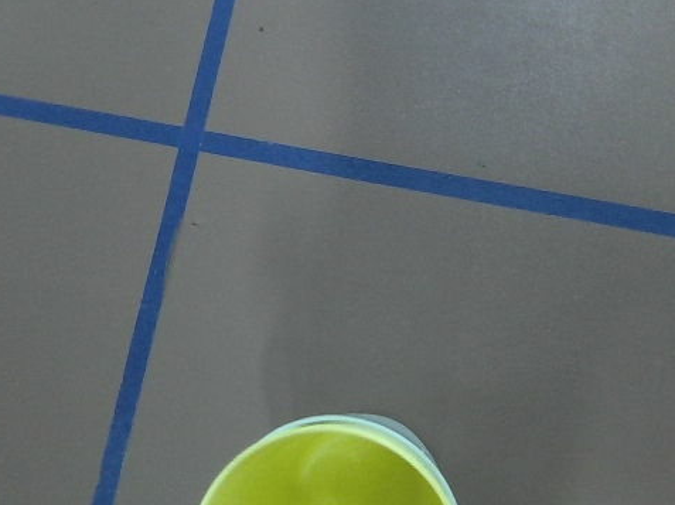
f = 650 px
Q1. Please estimate how far the spot at pixel (188, 130) lies from the spot at pixel (79, 147). Give it in millimetres. No need to be exact. Return JSON.
A1. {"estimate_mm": 53}

Q2. Depth estimate for the spot at pixel (188, 130), please. Give it in millimetres. No need to be exact. Return JSON.
A2. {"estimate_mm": 304}

Q3. Distance of the spot at pixel (292, 133) from camera < 150 mm? Return JSON.
A3. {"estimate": false}

Q4. How far into the scene is the spot at pixel (520, 75), counting from the camera in millimetres? No need to be exact. Return JSON.
A4. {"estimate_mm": 285}

Q5. What depth would a depth sensor at the camera report for the spot at pixel (345, 297) in millimetres? No need to be exact. Return JSON.
A5. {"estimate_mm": 285}

